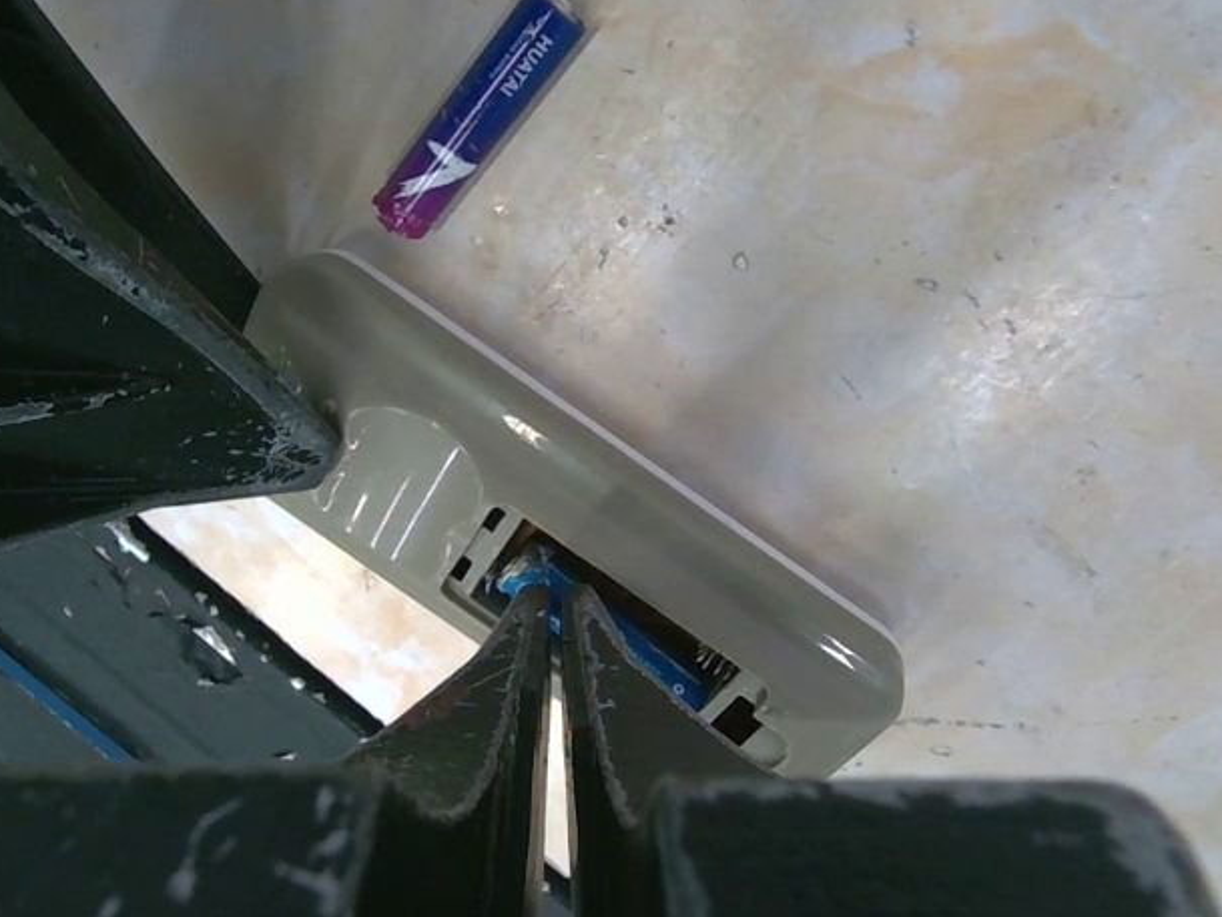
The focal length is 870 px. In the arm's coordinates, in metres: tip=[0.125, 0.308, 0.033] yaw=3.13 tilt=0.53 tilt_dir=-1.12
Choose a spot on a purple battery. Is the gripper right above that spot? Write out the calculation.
Purple battery: pixel (534, 41)
Where the gripper would land: (587, 543)
Offset right in the image: about -0.006 m
Offset up in the image: about 0.087 m
Image right, in the arm's axes = (cos(yaw), sin(yaw)) = (cos(3.13), sin(3.13)) = (-1.000, 0.012)
Image up, in the arm's axes = (-sin(yaw), cos(yaw)) = (-0.012, -1.000)
Move = offset right * image right + offset up * image up = -0.006 * (-1.000, 0.012) + 0.087 * (-0.012, -1.000) = (0.005, -0.087) m
New position = tip + move = (0.125, 0.308) + (0.005, -0.087) = (0.130, 0.221) m
Distance to move = sqrt(0.005^2 + (-0.087)^2) = 0.087 m
Lined up (within 0.02 m)? 0.087 >= 0.02, so no
